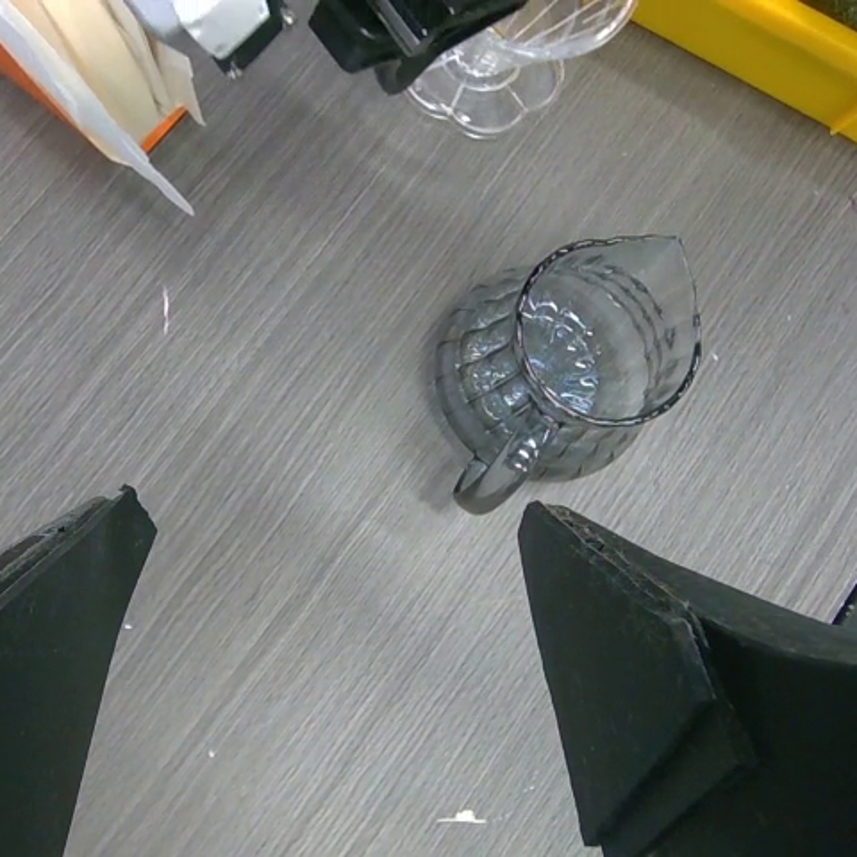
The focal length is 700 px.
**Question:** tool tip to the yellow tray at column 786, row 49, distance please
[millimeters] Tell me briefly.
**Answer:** The distance separating the yellow tray at column 786, row 49 from the fingertips is 374 mm.

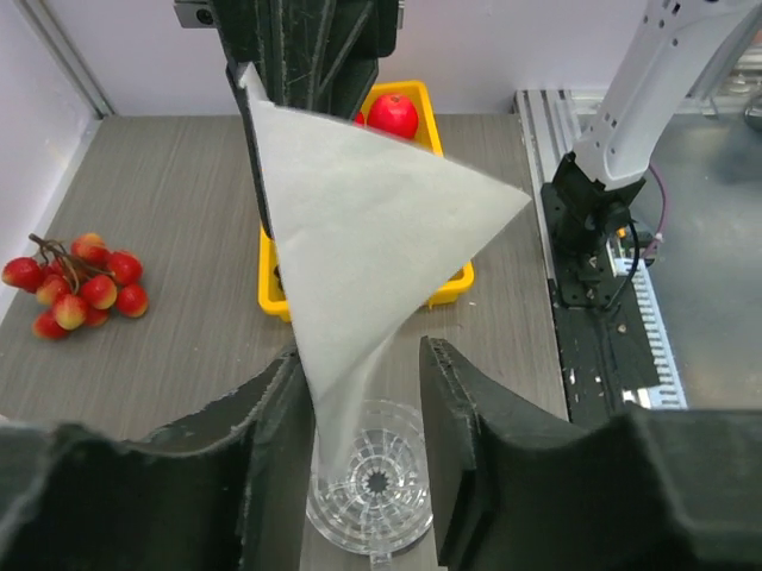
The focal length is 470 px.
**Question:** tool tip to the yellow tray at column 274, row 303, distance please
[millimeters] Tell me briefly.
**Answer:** The distance separating the yellow tray at column 274, row 303 from the fingertips is 393 mm.

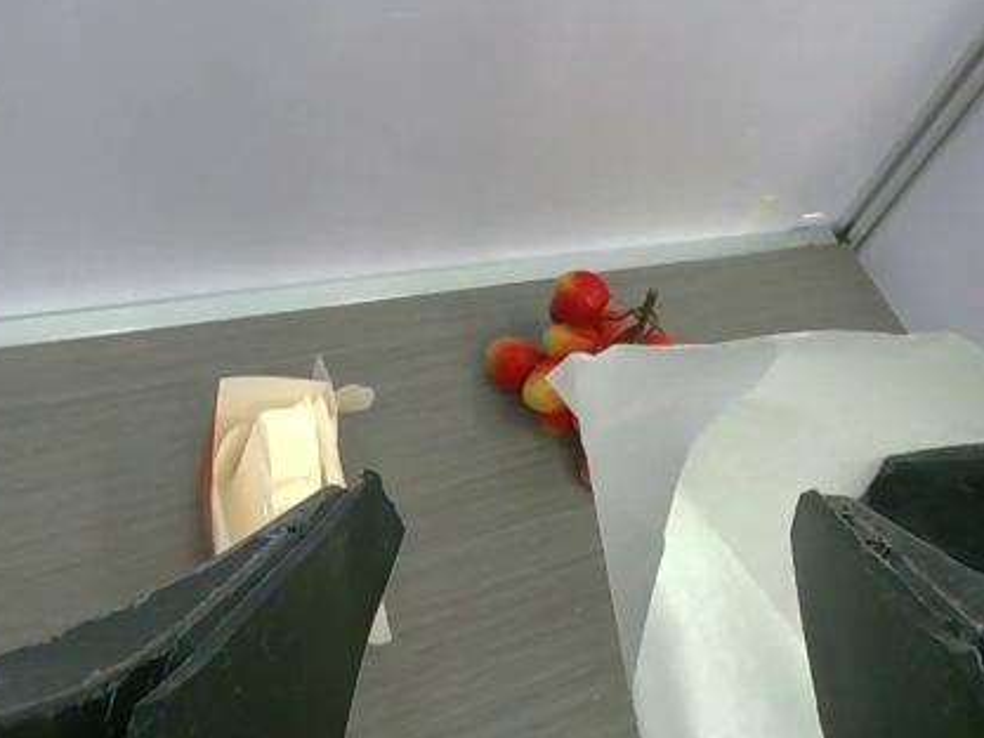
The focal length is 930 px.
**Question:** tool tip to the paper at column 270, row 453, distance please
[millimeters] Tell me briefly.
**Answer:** The distance separating the paper at column 270, row 453 from the fingertips is 356 mm.

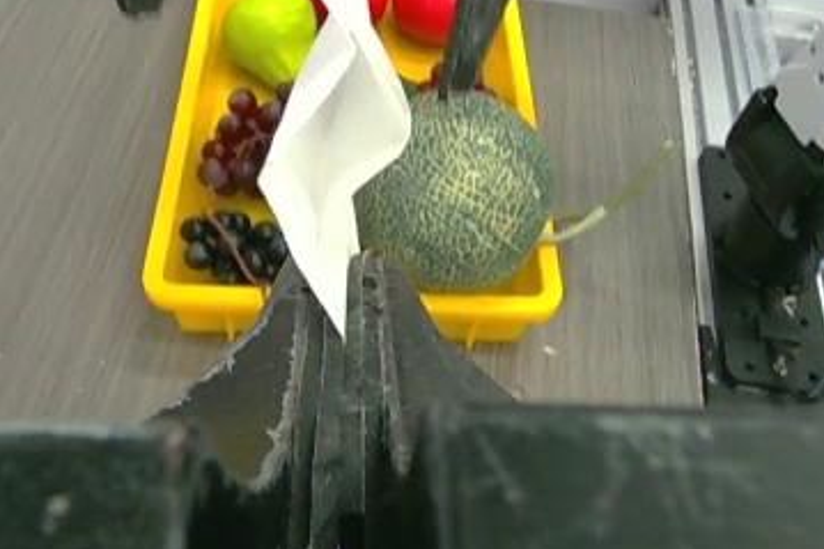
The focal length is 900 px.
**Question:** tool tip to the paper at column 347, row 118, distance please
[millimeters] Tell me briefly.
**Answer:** The distance separating the paper at column 347, row 118 from the fingertips is 27 mm.

